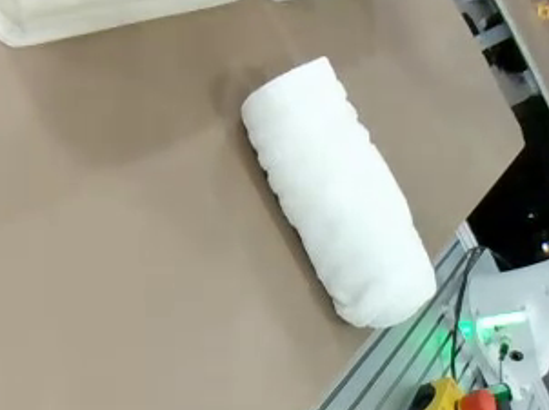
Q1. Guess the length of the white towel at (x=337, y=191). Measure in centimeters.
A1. That's around 20.6 centimeters.

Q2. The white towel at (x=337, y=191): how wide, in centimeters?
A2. My estimate is 8.5 centimeters.

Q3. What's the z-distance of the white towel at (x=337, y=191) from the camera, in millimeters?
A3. It's roughly 482 millimeters from the lens.

